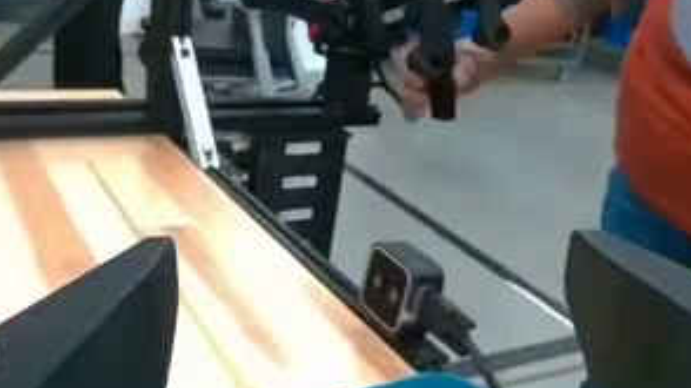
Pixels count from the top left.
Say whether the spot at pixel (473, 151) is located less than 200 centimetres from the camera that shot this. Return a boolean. False
